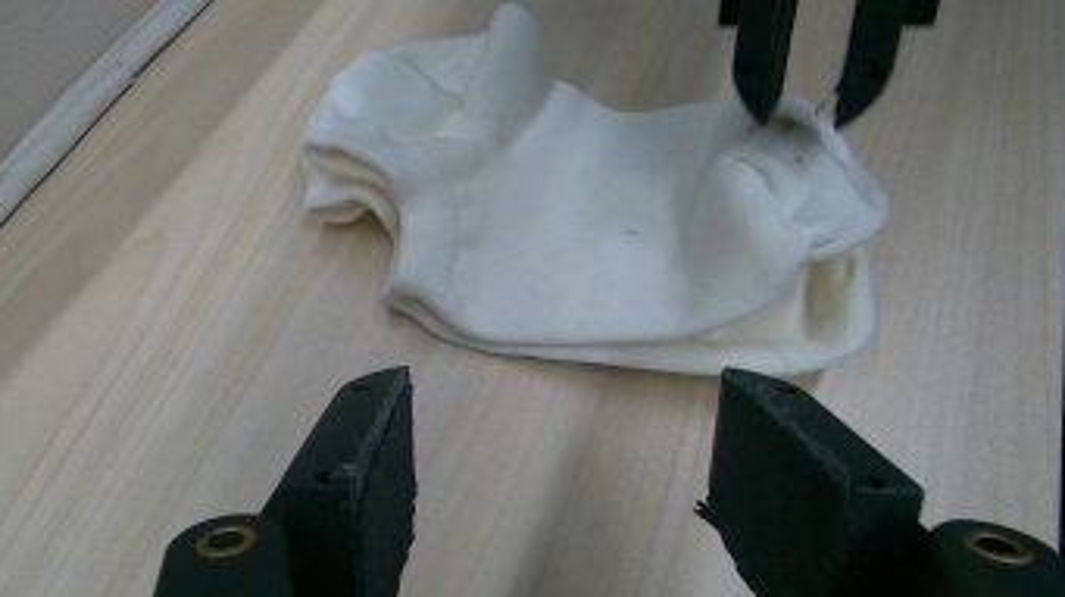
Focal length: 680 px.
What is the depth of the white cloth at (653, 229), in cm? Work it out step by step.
True span ≈ 15.9 cm
Endpoints: (314, 114), (873, 305)
Apparent span = √((873 − 314)² + (305 − 114)²) = 591 px
Depth = focal length × true span / apparent span = 680 × 15.9 / 591 = 18.3 cm
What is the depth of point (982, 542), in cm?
6.7
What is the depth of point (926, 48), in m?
0.22
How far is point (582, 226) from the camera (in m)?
0.19
